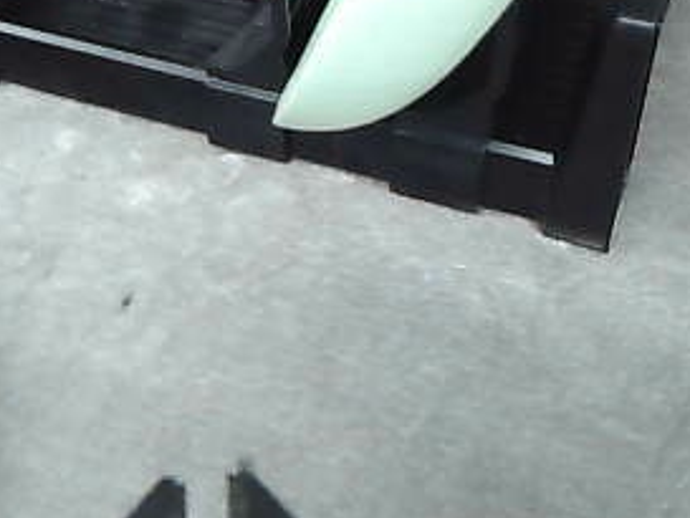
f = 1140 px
Prompt: From the camera, how far is the surface at [398, 367]? (Unit: centimeters)
Response: The depth at the surface at [398, 367] is 27.1 centimeters.

Prompt: From the camera, how far is the surface at [243, 365]? (Unit: centimeters)
Response: The depth at the surface at [243, 365] is 27.4 centimeters.

Prompt: From the camera, how far is the surface at [135, 259]? (Unit: centimeters)
Response: The depth at the surface at [135, 259] is 29.1 centimeters.

Prompt: From the camera, how far is the surface at [104, 236]? (Unit: centimeters)
Response: The depth at the surface at [104, 236] is 29.5 centimeters.

